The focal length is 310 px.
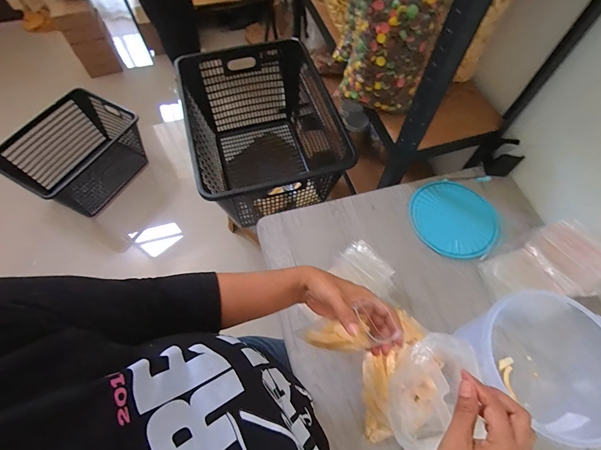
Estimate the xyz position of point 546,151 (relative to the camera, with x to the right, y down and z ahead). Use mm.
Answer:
(613, -184, 774)

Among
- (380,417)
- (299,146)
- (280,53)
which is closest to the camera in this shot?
(380,417)

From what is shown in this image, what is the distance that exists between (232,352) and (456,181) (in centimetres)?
74.2

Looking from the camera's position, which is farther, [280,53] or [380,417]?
[280,53]

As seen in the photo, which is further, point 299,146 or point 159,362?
point 299,146

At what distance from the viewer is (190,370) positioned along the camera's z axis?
0.798ft

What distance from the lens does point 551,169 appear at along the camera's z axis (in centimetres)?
78.5

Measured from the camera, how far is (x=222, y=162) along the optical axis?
1.187 metres

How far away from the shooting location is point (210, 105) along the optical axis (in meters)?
1.167

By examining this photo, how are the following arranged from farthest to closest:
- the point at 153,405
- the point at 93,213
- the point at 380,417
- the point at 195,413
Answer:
the point at 93,213
the point at 380,417
the point at 195,413
the point at 153,405

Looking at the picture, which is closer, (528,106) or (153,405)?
(153,405)

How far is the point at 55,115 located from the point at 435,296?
1845 millimetres

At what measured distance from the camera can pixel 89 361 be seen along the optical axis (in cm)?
19.9

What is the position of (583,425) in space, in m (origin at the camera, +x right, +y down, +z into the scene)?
(0.429, 0.304, 0.471)

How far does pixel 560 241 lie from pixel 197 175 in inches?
32.02

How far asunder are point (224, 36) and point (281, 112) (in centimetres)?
135.5

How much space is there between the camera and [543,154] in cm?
78.1

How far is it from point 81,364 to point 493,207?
0.857 m

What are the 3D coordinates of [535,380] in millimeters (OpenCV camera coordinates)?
(454, 300, 600)

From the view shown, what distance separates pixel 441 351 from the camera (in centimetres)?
47.2

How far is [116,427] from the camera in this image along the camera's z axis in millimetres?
181

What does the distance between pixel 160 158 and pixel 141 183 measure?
7.12 inches

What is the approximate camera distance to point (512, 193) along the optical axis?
806mm
